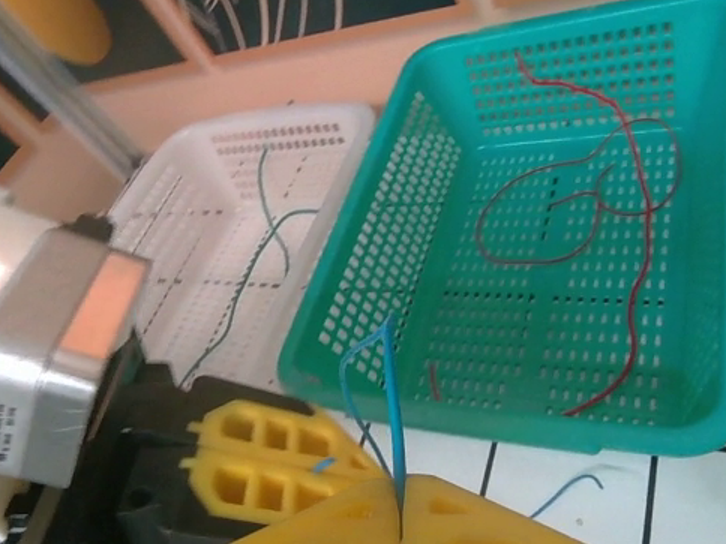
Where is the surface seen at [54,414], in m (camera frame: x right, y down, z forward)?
(-0.058, 0.027, 0.113)

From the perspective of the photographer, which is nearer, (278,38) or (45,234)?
(45,234)

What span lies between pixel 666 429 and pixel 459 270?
255mm

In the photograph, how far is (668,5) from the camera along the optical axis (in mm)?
426

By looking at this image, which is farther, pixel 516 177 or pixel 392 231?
pixel 516 177

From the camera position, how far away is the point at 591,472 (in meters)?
0.35

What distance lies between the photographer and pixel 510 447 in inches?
15.27

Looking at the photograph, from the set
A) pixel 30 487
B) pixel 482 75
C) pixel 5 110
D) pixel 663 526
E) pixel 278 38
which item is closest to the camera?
pixel 30 487

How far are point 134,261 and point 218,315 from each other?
47.1cm

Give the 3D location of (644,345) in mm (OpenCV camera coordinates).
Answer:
(188, 49, 386)

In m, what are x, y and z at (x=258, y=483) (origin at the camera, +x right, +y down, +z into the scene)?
(-0.029, 0.060, 0.166)

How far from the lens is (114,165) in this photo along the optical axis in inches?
36.09

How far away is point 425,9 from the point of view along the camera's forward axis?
0.55 meters

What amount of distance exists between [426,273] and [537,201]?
0.373ft

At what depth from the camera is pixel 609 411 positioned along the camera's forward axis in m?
0.37

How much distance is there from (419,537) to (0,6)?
89.8cm

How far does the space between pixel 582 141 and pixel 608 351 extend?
0.21 metres

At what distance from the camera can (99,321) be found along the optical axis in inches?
4.65

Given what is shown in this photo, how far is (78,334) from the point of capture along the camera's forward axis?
0.375 ft

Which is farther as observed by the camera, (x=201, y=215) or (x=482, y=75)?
(x=201, y=215)

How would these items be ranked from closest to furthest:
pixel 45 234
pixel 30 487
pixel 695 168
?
1. pixel 45 234
2. pixel 30 487
3. pixel 695 168

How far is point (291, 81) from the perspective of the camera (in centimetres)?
68.8

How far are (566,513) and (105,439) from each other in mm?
286
